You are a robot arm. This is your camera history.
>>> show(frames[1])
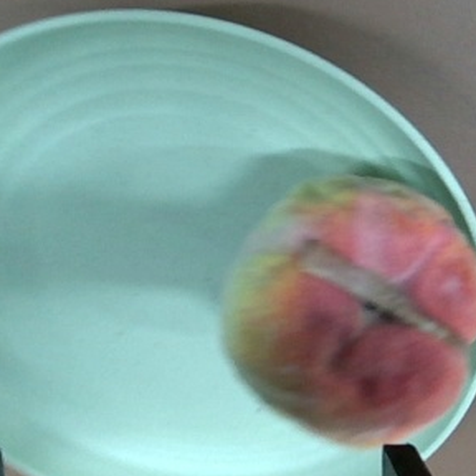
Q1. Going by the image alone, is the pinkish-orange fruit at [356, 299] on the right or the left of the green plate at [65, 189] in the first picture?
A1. right

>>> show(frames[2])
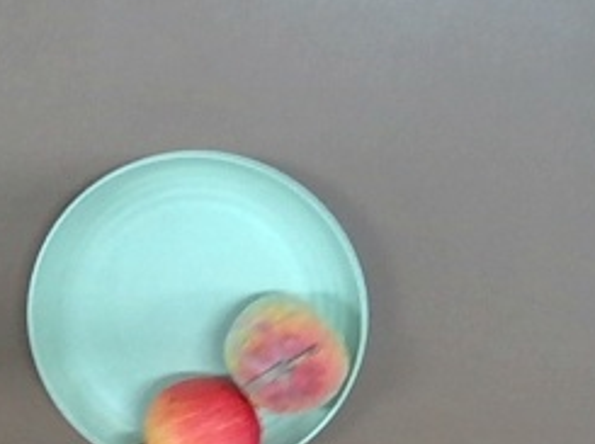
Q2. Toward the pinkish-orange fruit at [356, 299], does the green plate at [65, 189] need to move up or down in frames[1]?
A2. down

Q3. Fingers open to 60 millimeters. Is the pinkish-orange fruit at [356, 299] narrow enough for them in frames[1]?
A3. No.

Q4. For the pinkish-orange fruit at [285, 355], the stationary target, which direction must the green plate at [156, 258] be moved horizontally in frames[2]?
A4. right

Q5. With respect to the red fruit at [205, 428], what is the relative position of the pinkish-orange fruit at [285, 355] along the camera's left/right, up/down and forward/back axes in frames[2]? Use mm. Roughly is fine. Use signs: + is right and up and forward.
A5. [+50, +49, -16]

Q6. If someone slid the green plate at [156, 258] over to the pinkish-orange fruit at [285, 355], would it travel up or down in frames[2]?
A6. down

